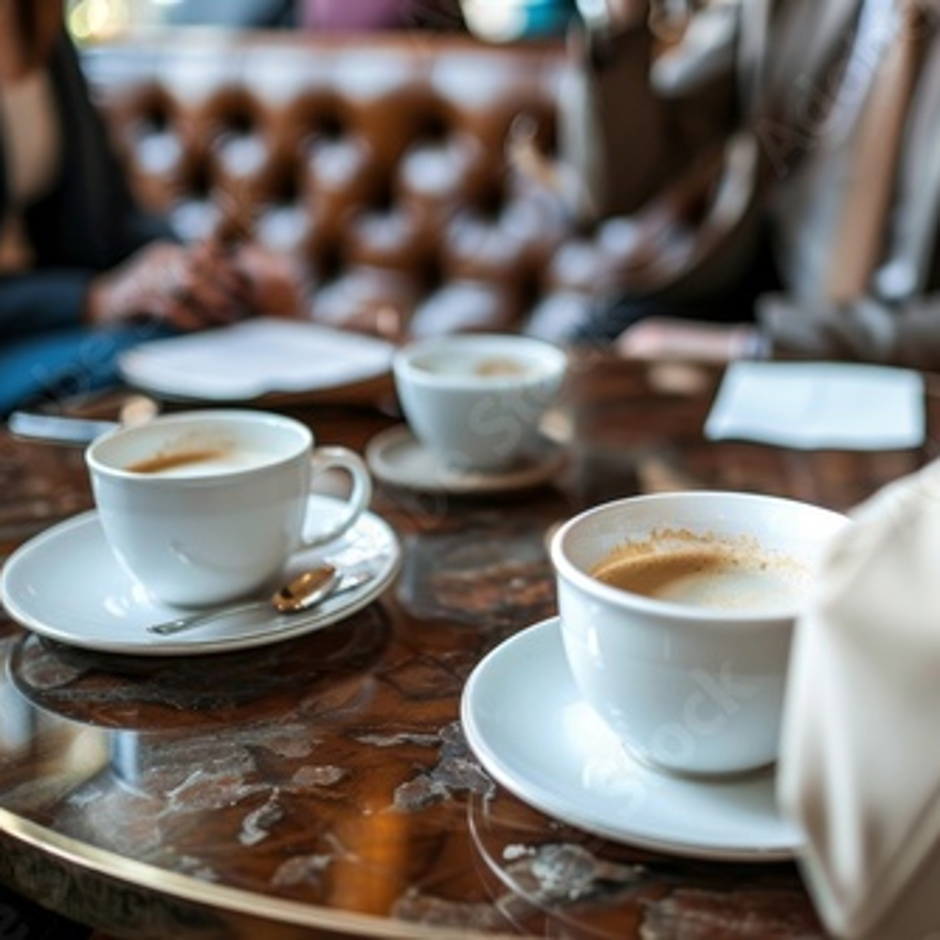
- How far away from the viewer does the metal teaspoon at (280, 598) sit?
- I'd say 77.0 centimetres.
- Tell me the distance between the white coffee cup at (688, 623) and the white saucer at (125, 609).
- It comes to 25.0 centimetres.
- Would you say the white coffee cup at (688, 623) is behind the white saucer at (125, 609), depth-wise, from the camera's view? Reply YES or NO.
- NO.
